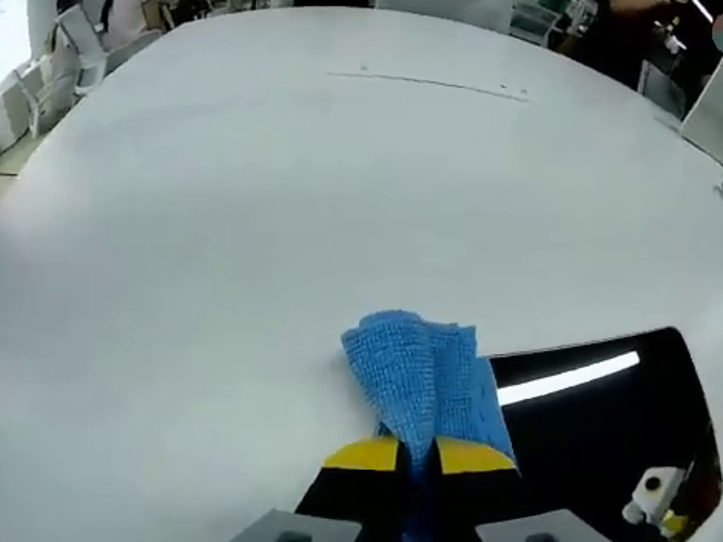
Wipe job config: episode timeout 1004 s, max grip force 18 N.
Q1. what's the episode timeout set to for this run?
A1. The episode timeout is set to 1004 s.

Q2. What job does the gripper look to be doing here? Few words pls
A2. wiping with a cloth

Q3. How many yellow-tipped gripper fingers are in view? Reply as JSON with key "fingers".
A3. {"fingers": 2}

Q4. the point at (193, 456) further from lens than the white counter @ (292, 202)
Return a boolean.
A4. false

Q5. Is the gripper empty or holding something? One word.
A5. holding

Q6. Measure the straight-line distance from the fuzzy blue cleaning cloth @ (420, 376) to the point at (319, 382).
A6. about 1.9 in

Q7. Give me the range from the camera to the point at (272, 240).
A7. about 7.3 in

